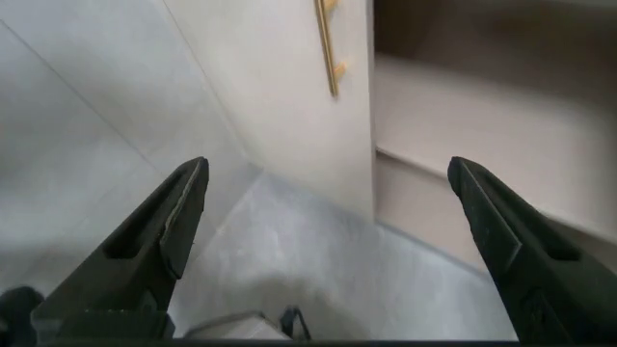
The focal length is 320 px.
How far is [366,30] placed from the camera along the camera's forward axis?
1.148 feet

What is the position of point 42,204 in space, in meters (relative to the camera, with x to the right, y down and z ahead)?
(-0.479, 0.058, 0.574)

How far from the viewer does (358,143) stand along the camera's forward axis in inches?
21.61

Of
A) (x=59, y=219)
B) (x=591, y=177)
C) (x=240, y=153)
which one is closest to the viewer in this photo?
(x=591, y=177)

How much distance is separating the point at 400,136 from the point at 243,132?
0.42 metres

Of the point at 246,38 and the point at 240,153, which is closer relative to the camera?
the point at 246,38

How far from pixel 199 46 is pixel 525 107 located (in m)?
0.60

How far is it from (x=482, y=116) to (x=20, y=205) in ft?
2.67

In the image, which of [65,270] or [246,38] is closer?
[246,38]

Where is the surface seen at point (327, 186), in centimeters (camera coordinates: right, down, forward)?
(5.1, 3.3, 78.5)

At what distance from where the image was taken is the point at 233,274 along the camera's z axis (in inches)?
36.25

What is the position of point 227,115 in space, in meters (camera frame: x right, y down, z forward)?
(-0.197, -0.144, 0.787)

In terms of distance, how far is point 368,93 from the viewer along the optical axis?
0.43 metres

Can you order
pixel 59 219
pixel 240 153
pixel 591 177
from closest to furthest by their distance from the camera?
pixel 591 177 → pixel 59 219 → pixel 240 153

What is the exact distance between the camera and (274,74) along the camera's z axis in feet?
1.75

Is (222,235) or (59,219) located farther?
(222,235)

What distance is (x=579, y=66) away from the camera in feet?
1.84

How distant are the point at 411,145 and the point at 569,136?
0.24 meters

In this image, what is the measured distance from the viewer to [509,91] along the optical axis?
0.56m

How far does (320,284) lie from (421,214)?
0.33 meters

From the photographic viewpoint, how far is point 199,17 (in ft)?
1.73

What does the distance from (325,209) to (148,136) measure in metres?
0.52

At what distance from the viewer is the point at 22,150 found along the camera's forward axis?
20.23 inches
